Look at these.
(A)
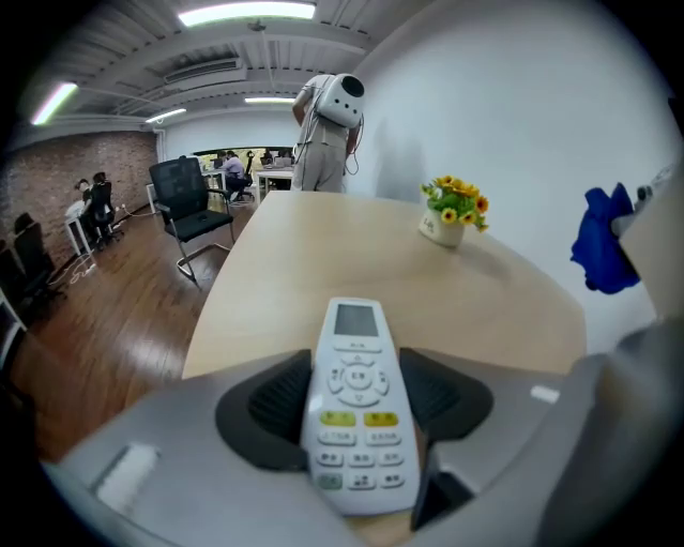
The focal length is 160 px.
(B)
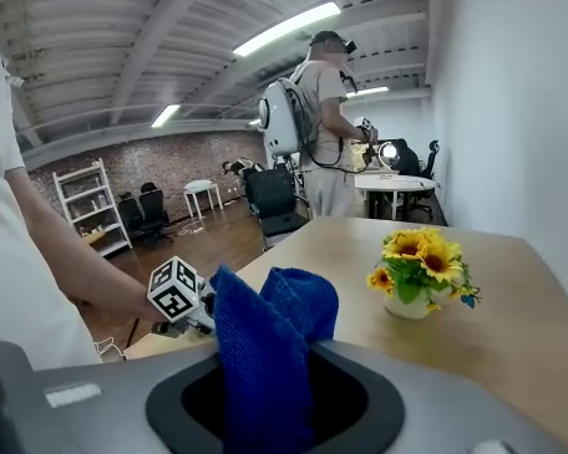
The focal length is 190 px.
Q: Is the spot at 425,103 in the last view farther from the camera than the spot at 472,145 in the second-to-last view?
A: yes
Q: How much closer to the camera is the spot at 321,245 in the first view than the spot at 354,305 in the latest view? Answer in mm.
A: 100 millimeters
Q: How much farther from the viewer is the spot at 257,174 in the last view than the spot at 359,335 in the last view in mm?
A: 1740 millimeters
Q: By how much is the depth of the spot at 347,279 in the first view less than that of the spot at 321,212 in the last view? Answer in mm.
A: 936 millimeters
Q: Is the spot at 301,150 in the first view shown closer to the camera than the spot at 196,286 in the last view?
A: no
